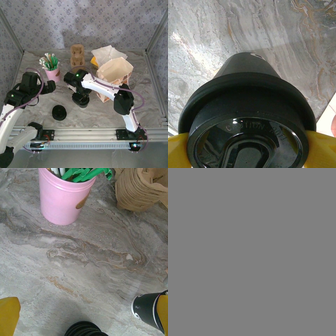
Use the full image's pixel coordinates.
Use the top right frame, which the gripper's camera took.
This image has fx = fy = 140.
Are the gripper fingertips closer than 2.3 inches to the round black plastic lid located at 248,106? yep
